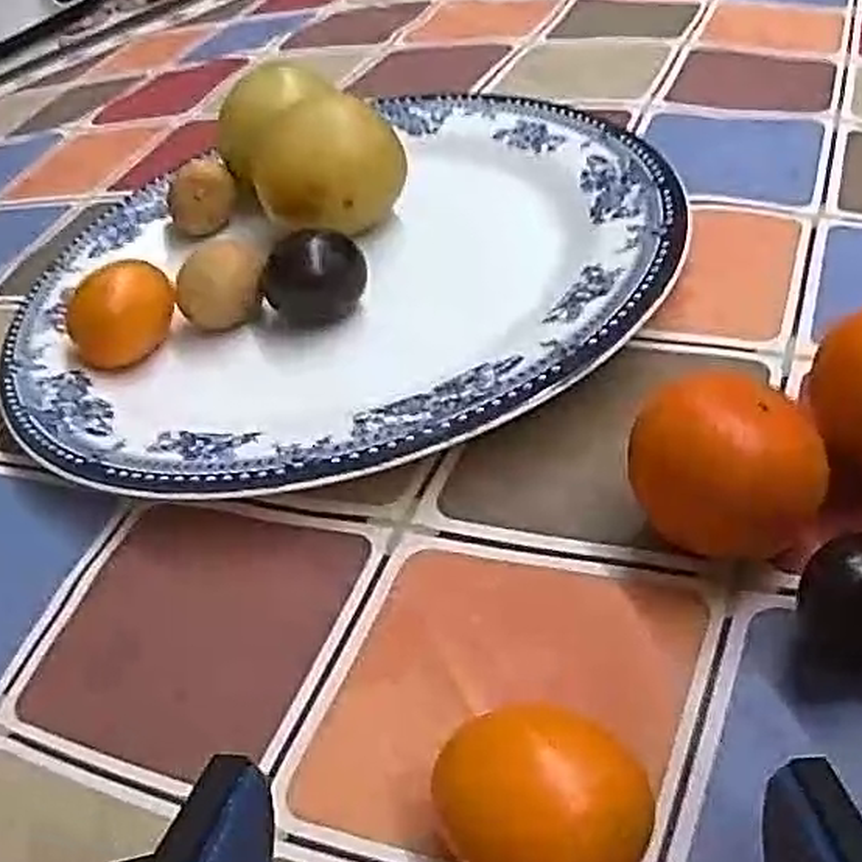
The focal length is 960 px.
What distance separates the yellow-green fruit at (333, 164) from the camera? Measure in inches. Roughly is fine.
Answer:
Roughly 11in
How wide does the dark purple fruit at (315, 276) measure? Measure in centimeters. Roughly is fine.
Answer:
Roughly 3cm
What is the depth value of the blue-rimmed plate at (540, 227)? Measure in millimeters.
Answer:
Roughly 287mm
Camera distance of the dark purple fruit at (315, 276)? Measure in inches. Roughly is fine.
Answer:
Roughly 10in
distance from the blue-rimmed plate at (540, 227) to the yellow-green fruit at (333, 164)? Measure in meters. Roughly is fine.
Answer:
Roughly 0.07m
